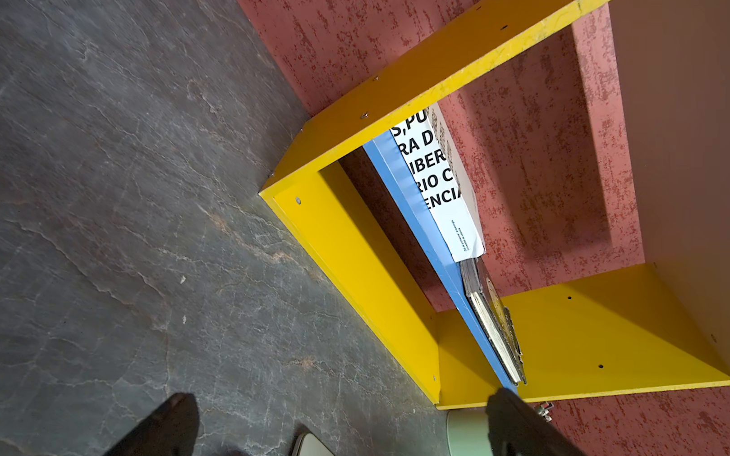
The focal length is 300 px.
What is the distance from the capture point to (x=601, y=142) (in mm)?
530

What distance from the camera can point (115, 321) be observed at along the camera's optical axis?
0.182m

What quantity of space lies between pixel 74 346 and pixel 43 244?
0.058 metres

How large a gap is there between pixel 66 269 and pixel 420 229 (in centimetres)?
29.6

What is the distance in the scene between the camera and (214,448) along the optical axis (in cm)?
21.0

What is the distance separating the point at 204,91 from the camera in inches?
12.48

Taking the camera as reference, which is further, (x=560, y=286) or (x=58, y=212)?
(x=560, y=286)

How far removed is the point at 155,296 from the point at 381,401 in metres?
0.334

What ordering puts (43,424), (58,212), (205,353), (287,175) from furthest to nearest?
(287,175), (205,353), (58,212), (43,424)

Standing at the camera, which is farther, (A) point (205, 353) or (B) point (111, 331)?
(A) point (205, 353)

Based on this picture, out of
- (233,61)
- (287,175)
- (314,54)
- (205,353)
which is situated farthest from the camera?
(314,54)

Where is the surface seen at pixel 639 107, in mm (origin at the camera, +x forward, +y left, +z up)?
(398, -330, 136)

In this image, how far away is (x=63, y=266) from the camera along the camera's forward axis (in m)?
0.167

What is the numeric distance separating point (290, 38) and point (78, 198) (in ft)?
1.327

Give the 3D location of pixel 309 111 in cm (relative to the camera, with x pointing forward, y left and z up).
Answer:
(54.5, 10.2, 19.7)

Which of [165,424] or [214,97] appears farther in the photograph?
[214,97]

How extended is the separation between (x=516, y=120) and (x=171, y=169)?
508mm

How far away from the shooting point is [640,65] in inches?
14.24

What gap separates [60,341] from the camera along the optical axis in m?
0.156

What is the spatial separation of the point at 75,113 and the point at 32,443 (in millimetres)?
190

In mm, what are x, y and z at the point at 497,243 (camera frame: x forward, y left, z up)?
(679, -281, -32)

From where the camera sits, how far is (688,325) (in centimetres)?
48.7

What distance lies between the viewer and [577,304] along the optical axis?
0.585 m
